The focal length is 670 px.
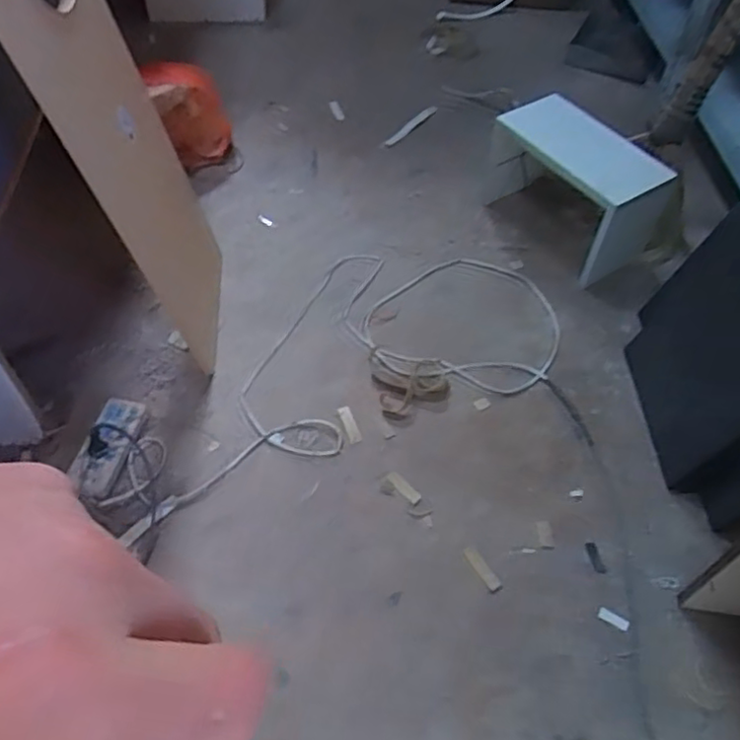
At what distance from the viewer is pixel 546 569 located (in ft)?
3.693

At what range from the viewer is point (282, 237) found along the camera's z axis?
161.3 centimetres

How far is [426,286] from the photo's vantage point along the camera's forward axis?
59.97 inches

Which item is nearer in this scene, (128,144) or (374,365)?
(128,144)

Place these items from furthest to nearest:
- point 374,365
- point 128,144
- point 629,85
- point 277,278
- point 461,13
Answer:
point 461,13 → point 629,85 → point 277,278 → point 374,365 → point 128,144

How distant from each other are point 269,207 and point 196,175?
24.4 cm

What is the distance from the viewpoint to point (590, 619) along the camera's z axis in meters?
1.079

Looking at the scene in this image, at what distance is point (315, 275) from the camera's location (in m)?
1.538

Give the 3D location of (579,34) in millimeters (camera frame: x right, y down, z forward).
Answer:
(611, -979, 1953)

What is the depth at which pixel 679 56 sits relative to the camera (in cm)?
175.2

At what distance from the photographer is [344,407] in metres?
1.308

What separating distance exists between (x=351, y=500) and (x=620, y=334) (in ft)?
2.293

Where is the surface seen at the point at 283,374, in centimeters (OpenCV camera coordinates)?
(-17.6, 0.9, 136.5)

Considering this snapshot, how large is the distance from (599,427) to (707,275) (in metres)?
0.348

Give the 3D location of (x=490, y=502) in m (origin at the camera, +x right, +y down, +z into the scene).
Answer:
(0.216, 0.237, 1.198)

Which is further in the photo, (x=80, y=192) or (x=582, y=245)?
(x=582, y=245)

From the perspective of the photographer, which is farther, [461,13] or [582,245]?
[461,13]

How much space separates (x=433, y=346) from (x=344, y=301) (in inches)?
9.21

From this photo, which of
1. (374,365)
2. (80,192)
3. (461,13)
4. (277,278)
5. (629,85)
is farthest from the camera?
(461,13)

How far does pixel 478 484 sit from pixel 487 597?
0.655ft

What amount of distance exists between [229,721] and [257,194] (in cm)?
167.2

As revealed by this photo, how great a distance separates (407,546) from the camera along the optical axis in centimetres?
115.8

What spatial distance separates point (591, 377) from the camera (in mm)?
1343
